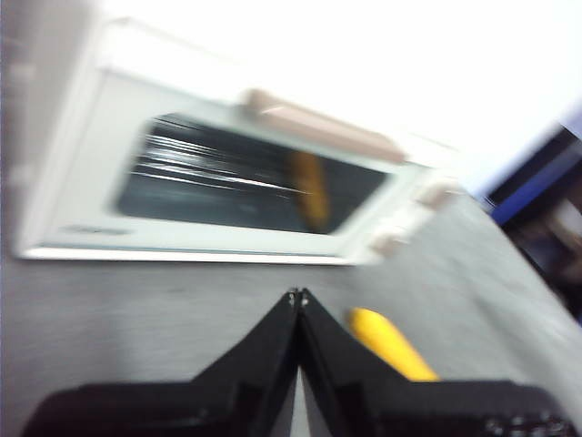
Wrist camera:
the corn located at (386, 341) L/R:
right
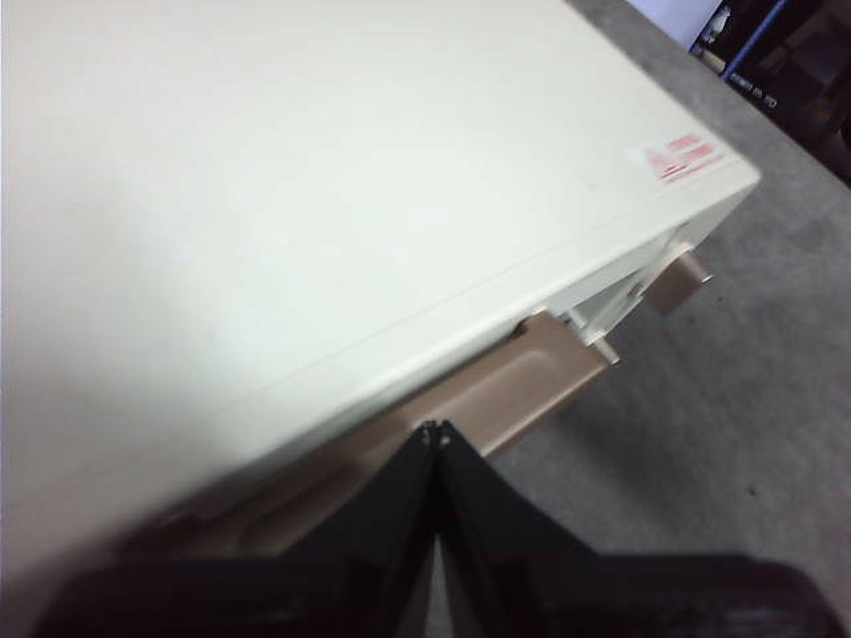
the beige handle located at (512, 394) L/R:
right
